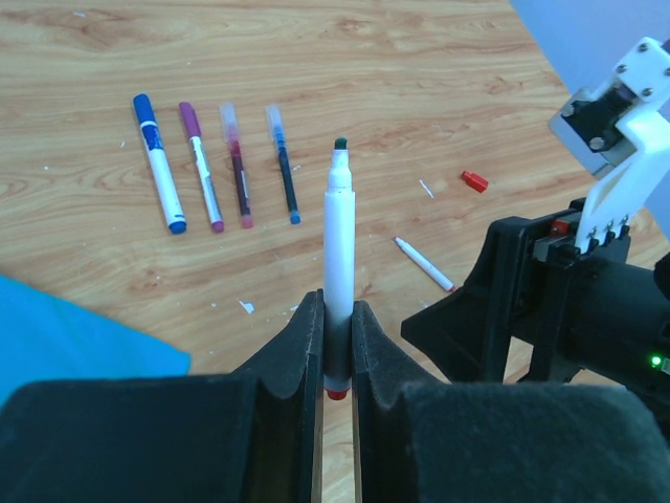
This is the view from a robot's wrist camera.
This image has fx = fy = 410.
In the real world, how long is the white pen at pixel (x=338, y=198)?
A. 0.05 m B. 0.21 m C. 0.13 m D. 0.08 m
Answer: D
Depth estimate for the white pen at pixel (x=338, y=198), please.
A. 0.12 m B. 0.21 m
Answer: A
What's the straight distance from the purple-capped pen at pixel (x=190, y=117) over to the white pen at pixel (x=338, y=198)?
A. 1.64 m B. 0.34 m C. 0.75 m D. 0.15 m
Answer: B
